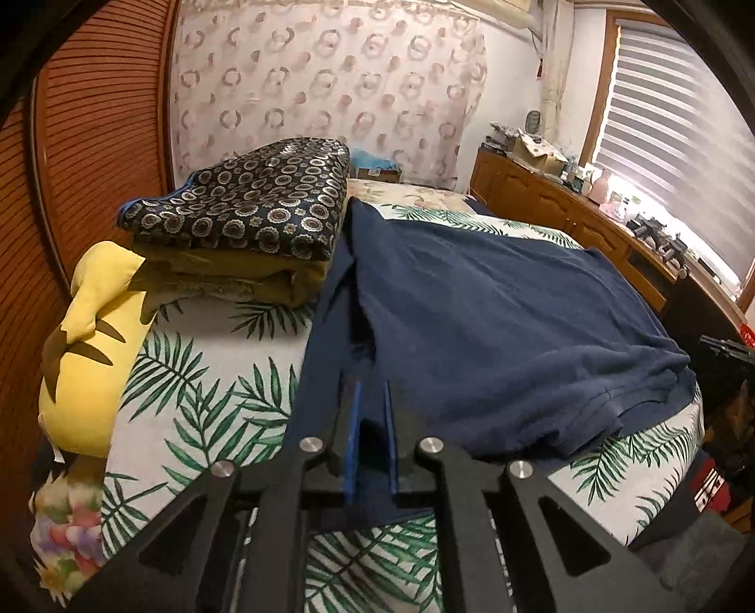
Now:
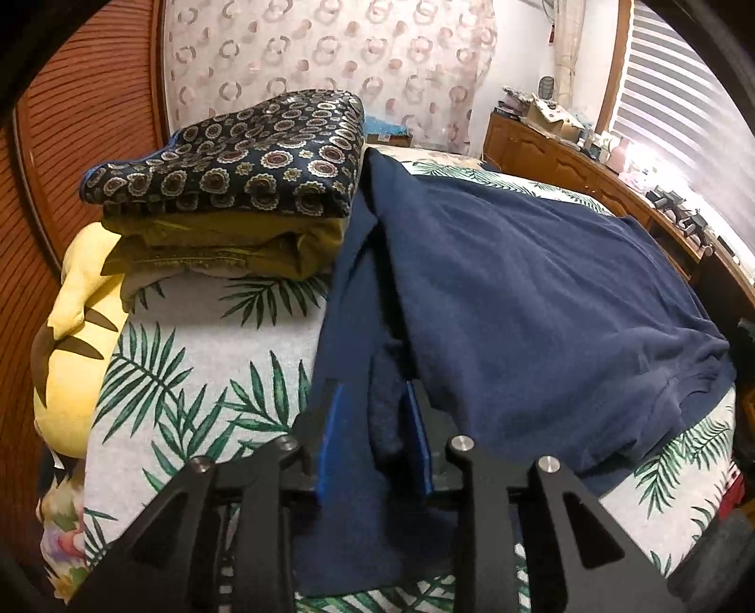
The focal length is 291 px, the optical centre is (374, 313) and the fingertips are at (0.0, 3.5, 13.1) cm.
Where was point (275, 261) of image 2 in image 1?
[274, 291]
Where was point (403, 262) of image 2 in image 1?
[371, 294]
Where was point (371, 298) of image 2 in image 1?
[346, 321]
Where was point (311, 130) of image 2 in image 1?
[304, 187]
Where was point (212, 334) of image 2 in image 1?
[223, 343]
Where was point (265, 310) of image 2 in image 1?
[266, 327]
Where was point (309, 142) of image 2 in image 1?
[302, 201]
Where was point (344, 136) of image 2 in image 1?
[329, 194]
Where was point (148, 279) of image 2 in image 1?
[169, 298]
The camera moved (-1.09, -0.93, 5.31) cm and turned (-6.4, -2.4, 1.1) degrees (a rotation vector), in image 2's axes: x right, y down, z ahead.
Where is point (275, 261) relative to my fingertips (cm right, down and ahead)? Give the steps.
In image 1: (274, 291)
Lens distortion: small
With the camera's turn undone = (274, 291) rotated by (6.4, 2.4, -1.1) degrees = (285, 260)
Disparity in x = 285 − 275 = 10 px
Pixels from centre = 285 − 374 = -89 px
Depth = (focal length × move right − pixels from centre × move ahead) / disparity = (291 × (-1.09) − (-89) × 5.31) / 10 = (-317.19 − (-472.59)) / 10 = 155.4 / 10 = 15.5 cm
Right of the camera ≈ -5.6 cm
Down from the camera ≈ -2.9 cm
From the fingertips = (right, down, depth) − fingertips = (-5.6, -2.9, 15.5) − (0.0, 3.5, 13.1) = (-5.6, -6.4, 2.4) cm
Between the fingers? no
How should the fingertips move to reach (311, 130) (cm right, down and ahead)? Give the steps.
In image 1: (304, 187)
Lens distortion: too large to triangulate
Estimated depth ≈ 15.7 cm
Right of the camera ≈ -4.0 cm
Down from the camera ≈ -11.8 cm
From the fingertips = (right, down, depth) − fingertips = (-4.0, -11.8, 15.7) − (0.0, 3.5, 13.1) = (-4.0, -15.3, 2.6) cm
Between the fingers? no
